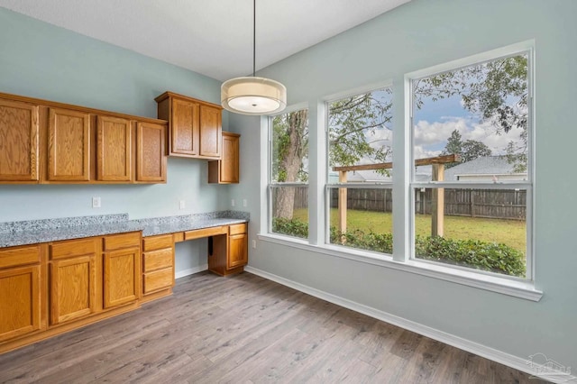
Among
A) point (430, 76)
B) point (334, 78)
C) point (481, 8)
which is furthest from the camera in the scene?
point (334, 78)

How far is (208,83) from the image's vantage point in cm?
431

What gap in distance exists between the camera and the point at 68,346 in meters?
2.31

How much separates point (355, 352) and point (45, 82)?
163 inches

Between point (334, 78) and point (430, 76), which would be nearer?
point (430, 76)

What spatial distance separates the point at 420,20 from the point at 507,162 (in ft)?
5.08

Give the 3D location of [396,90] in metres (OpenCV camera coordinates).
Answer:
(1.10, -1.04, 2.69)

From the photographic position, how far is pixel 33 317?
7.61 ft

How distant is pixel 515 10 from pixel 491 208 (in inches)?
62.3

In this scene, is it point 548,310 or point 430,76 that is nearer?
point 548,310

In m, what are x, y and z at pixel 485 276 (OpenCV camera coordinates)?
(1.69, 0.72, 2.26)

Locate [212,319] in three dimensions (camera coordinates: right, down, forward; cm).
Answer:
(-80, 134, 276)

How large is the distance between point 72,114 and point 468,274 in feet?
13.5

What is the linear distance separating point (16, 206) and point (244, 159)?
107 inches

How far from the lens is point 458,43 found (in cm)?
232

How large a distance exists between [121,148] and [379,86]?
9.89ft

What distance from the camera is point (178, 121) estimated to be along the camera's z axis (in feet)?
11.5

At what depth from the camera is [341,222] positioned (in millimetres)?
3318

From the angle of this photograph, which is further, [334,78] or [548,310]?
[334,78]

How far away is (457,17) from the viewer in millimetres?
2320

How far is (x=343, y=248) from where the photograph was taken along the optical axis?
323cm

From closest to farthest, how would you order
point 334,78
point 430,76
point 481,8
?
point 481,8
point 430,76
point 334,78

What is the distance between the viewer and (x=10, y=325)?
87.1 inches
